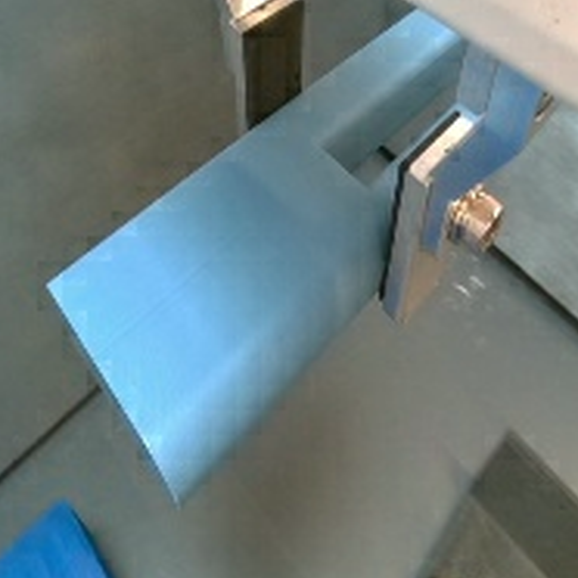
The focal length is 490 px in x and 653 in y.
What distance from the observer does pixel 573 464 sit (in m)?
0.324

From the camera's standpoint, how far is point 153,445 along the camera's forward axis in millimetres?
101

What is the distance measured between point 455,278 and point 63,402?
0.976 ft

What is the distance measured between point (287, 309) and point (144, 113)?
250 millimetres

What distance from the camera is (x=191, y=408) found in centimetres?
10.6

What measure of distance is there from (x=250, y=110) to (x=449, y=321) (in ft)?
0.859

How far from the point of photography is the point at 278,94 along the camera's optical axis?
161 millimetres

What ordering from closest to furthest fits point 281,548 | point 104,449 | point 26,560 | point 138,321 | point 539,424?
point 138,321 → point 26,560 → point 281,548 → point 104,449 → point 539,424

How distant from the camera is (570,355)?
0.365 metres

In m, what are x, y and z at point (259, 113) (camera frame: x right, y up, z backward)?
(-0.010, 0.043, -0.161)

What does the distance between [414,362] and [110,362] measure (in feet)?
0.918

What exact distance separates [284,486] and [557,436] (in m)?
0.195

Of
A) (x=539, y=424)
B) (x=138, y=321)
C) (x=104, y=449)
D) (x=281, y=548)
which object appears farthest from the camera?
(x=539, y=424)

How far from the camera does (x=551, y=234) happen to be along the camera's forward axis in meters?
0.379

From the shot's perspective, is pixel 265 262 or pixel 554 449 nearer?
pixel 265 262

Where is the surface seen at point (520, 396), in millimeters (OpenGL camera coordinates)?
(168, -59, -346)

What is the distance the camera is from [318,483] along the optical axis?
1.016 ft

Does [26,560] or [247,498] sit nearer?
[26,560]

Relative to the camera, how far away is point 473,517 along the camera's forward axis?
0.977ft

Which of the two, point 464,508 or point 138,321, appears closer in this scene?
point 138,321

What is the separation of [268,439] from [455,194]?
233 millimetres

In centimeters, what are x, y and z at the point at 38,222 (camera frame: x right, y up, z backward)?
(-15.2, 3.0, -30.0)

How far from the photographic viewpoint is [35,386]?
30.3 centimetres
